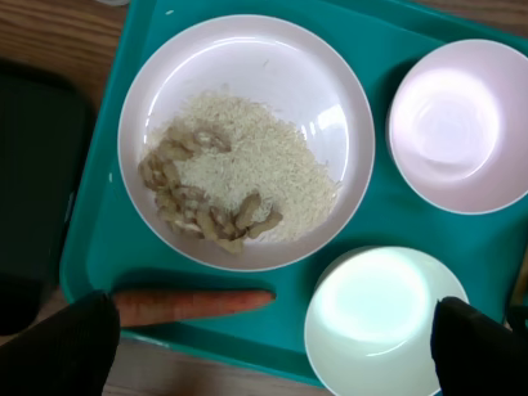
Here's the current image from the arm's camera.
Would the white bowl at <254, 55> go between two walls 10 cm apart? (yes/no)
no
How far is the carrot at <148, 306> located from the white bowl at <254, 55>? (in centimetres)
That's roughly 19.9 cm.
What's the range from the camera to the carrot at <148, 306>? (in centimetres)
That's 30.1 cm.
